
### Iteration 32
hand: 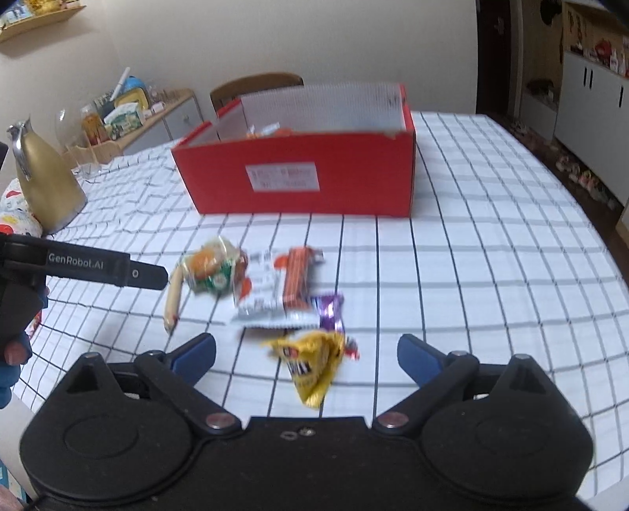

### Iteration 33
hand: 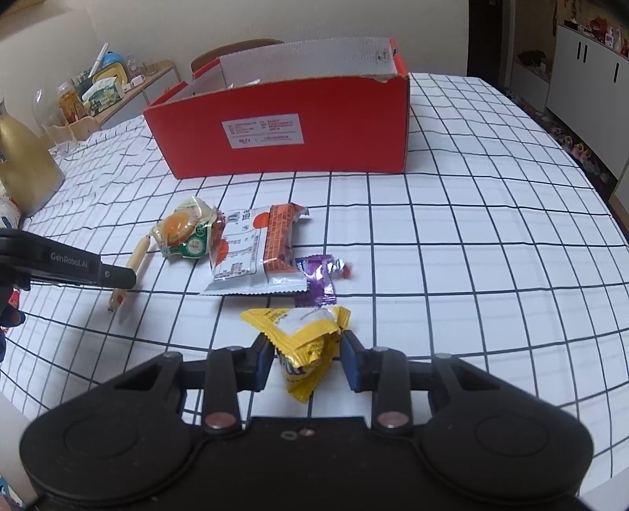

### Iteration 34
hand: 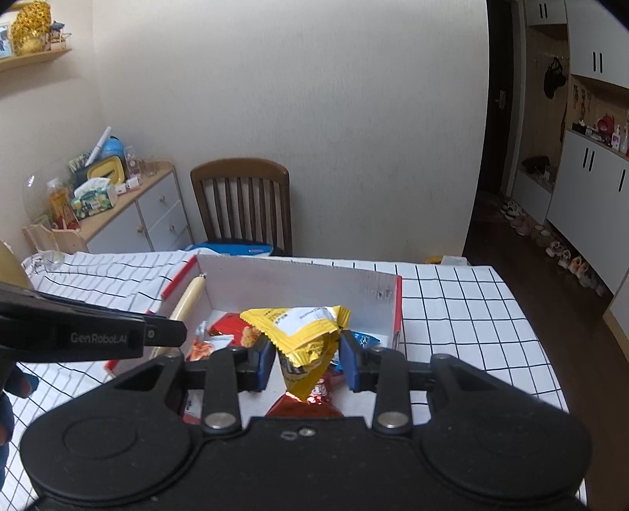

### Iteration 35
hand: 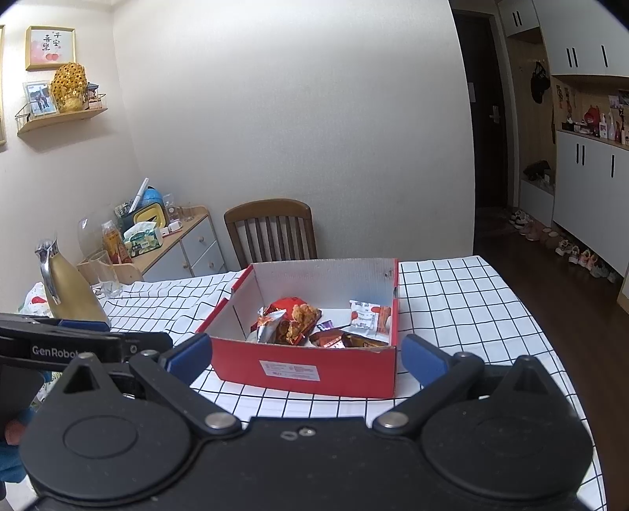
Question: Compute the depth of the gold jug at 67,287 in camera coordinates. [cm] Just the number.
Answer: 51.9

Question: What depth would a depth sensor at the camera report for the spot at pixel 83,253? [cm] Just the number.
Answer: 85.0

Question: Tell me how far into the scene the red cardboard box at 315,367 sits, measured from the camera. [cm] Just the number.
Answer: 35.3

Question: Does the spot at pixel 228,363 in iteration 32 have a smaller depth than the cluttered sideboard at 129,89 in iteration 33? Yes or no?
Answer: Yes.

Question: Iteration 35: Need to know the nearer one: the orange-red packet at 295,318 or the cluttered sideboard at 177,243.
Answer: orange-red packet

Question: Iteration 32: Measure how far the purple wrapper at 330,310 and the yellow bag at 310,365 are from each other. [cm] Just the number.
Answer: 6.3

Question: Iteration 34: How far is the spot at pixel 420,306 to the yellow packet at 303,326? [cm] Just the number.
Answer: 34.6

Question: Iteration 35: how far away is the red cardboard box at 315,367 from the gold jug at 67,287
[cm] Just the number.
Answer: 60.8

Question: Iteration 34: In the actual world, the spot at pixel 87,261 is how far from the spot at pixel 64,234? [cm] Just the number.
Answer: 14.4

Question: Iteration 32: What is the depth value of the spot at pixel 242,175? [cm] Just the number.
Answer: 31.6

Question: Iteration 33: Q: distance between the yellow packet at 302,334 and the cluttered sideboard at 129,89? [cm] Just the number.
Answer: 121.2

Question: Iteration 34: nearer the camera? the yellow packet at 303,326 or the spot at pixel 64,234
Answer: yellow packet at 303,326

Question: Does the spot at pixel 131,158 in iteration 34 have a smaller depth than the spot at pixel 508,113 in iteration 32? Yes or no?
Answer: Yes.

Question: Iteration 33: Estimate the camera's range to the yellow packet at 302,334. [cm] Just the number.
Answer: 12.7

